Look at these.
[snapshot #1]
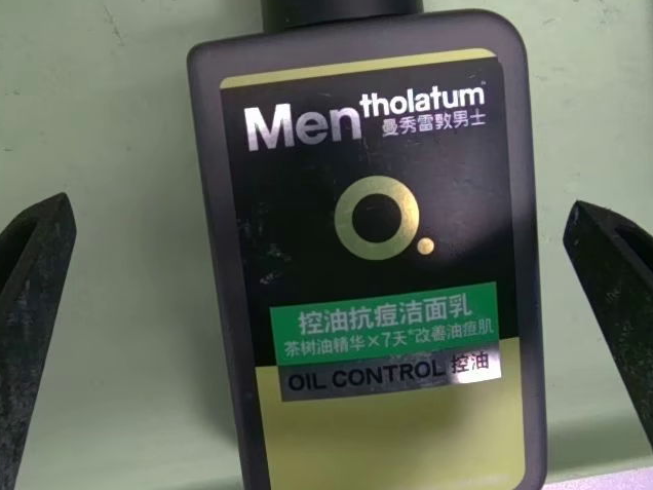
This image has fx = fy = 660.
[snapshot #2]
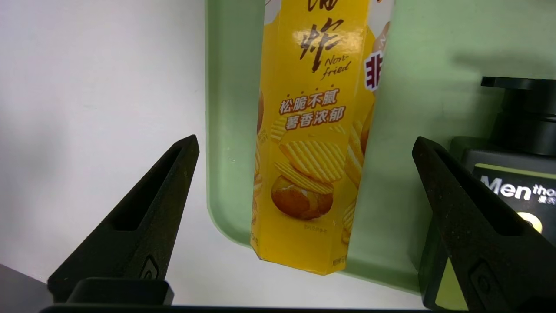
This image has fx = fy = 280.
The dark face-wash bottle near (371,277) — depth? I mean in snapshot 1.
12.6 cm
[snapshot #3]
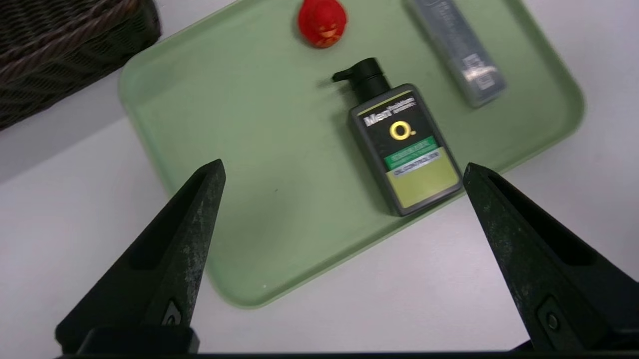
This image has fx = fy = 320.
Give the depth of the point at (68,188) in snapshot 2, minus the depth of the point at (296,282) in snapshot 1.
19.5 cm
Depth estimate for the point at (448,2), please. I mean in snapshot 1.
15.5 cm
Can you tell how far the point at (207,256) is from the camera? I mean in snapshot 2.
27.0 cm
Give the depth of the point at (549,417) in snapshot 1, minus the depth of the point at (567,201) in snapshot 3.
-12.0 cm
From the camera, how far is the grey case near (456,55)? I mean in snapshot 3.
29.5 cm
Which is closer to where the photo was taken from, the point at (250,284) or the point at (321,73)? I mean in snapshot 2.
The point at (321,73)
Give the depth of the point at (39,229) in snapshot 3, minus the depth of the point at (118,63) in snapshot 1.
15.8 cm
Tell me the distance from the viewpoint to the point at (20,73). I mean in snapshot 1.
14.8 cm
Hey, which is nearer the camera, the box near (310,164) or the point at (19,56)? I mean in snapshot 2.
The box near (310,164)
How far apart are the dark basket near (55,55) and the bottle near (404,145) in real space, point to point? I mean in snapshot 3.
26.6 cm
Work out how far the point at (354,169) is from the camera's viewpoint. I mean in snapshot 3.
30.3 cm
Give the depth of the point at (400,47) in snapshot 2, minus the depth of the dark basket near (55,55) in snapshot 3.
-5.6 cm
